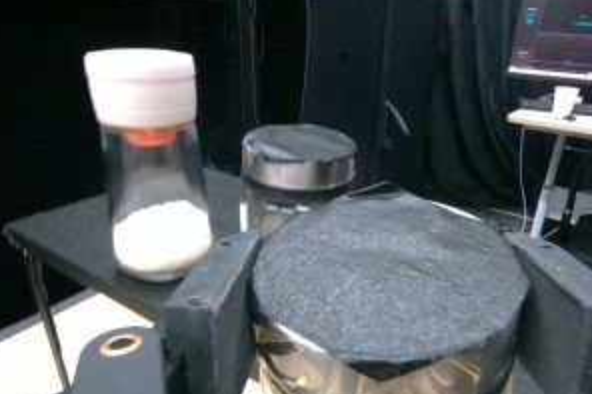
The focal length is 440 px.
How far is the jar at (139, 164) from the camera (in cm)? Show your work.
Physical span ≈ 5.4 cm
Edges: (105, 168), (200, 159)
Span in the image = √((200 − 105)² + (168 − 159)²) = 95 px
Depth = focal length × physical span / span in the image = 440 × 5.4 / 95 = 25.0 cm
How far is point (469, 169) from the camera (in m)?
2.291
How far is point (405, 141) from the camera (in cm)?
199.8
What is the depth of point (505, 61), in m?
2.001
